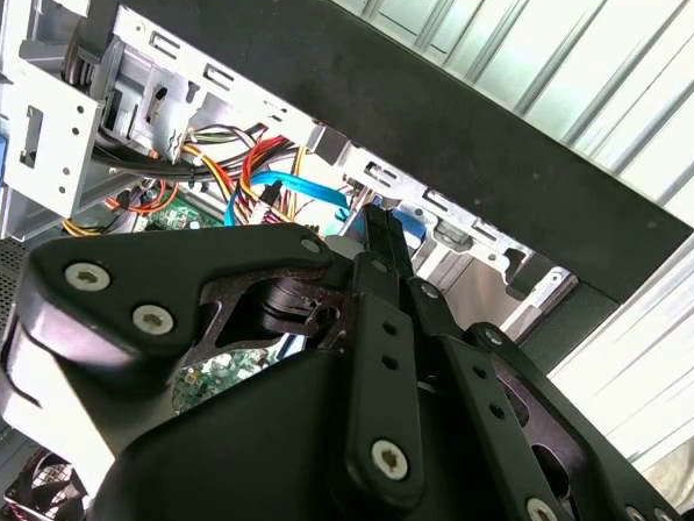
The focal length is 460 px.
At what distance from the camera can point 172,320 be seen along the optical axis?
0.238 ft

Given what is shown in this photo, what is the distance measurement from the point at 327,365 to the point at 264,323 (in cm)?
3.0

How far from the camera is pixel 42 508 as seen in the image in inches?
14.14

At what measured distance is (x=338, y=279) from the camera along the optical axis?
12.6 centimetres

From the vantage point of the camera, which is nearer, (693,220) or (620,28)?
(620,28)

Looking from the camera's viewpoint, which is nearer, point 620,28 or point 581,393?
point 620,28

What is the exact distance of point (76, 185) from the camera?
206 mm

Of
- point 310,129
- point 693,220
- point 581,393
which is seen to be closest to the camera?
point 310,129

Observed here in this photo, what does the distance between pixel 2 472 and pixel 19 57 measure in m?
0.353

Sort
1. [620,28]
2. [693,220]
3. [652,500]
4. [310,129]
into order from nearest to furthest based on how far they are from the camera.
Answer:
[652,500], [310,129], [620,28], [693,220]

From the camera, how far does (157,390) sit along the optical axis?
0.236ft

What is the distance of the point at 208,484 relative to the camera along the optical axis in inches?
2.25

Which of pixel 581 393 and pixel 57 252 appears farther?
pixel 581 393

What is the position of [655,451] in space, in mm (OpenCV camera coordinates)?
(283, 176, 417)

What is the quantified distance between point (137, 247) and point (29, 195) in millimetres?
173

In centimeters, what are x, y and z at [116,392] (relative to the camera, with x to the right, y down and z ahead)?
(-3.5, 2.0, 6.9)

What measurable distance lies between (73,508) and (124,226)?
9.29 inches

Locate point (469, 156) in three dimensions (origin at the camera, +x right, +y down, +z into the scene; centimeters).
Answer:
(4.3, -3.6, 16.1)

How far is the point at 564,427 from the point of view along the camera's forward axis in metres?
0.099

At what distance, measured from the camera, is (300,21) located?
0.151 metres

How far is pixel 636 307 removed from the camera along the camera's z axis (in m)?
0.364

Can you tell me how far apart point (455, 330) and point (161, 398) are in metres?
0.075

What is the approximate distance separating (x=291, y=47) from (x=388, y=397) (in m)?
0.127
